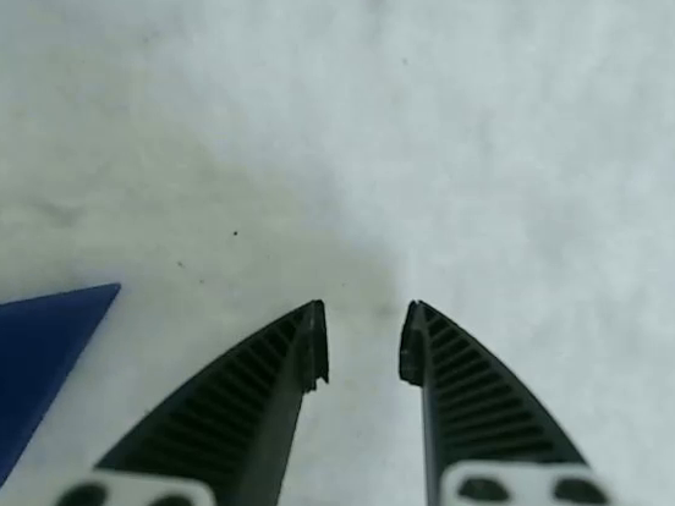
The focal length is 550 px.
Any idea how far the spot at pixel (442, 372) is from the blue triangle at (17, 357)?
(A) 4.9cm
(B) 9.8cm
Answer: B
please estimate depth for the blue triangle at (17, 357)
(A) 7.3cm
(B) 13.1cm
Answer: B
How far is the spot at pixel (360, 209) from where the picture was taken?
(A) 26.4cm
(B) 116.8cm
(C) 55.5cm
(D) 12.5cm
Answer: D
